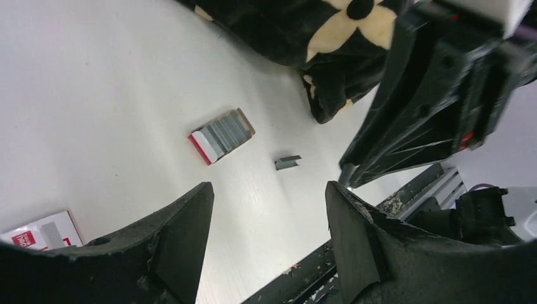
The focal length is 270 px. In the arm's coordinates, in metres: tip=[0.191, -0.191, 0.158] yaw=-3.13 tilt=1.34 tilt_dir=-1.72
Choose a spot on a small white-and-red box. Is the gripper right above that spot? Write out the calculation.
Small white-and-red box: at (40, 231)
Going straight down, the gripper lands at: (182, 223)
Offset right in the picture ≈ -0.103 m
Offset up in the picture ≈ -0.016 m
Picture right, in the arm's axes = (cos(yaw), sin(yaw)) = (cos(-3.13), sin(-3.13)) = (-1.000, -0.012)
Picture up, in the arm's axes = (-sin(yaw), cos(yaw)) = (0.012, -1.000)
Move = offset right × picture right + offset up × picture up = -0.103 × (-1.000, -0.012) + (-0.016) × (0.012, -1.000) = (0.103, 0.017) m
Target = tip + move = (0.191, -0.191) + (0.103, 0.017) = (0.294, -0.174) m
Length of the move = √(0.103² + 0.017²) = 0.104 m
Lined up (within 0.02 m)? 0.104 ≥ 0.02, so no
